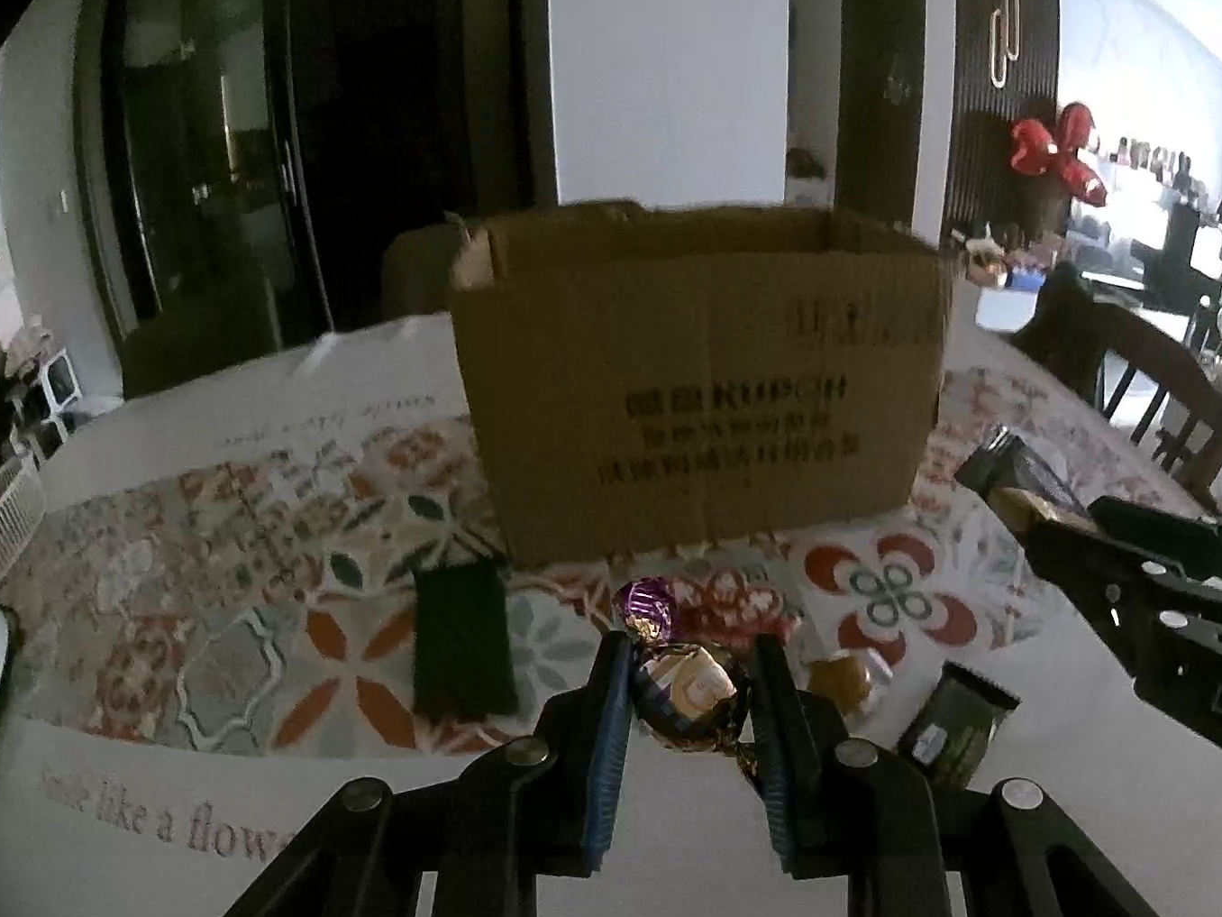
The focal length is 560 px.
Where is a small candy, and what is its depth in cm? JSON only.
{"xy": [643, 606], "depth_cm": 12.5}
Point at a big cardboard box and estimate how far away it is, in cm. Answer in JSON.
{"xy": [694, 374], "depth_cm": 22.5}
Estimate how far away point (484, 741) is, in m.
0.202
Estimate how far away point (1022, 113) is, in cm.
174.3
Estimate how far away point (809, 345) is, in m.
0.228
